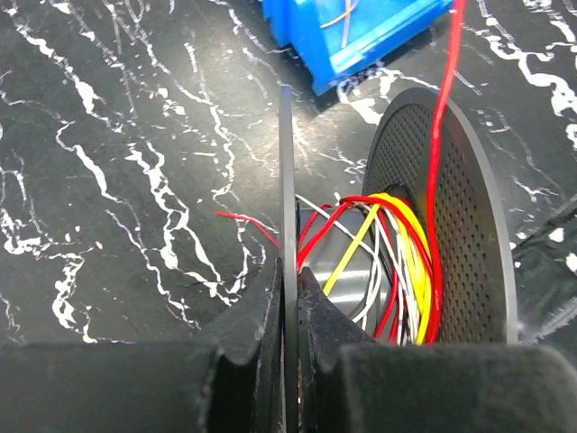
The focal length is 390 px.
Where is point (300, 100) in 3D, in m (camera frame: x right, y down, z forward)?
(0.011, -0.104, 0.350)

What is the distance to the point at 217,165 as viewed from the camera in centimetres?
34.9

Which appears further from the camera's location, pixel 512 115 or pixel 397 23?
pixel 512 115

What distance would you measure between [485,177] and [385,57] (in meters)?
0.265

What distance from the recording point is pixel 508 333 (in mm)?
109

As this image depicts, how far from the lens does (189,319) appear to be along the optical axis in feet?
1.144

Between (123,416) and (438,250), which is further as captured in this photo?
(438,250)

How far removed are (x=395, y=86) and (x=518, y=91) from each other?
0.375ft

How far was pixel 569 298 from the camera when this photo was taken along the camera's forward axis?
0.351m

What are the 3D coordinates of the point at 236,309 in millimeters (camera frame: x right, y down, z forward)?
(-13, 23, 95)

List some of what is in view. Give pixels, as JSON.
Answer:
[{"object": "spool flange", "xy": [286, 172]}]

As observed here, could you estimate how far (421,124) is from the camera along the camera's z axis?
166 mm

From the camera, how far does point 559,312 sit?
351mm

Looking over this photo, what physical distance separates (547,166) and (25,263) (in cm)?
48.1

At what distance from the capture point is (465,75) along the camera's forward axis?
0.351 metres

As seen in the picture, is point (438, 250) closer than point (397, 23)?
Yes

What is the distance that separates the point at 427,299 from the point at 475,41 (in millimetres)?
299

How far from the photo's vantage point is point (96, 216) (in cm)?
34.8
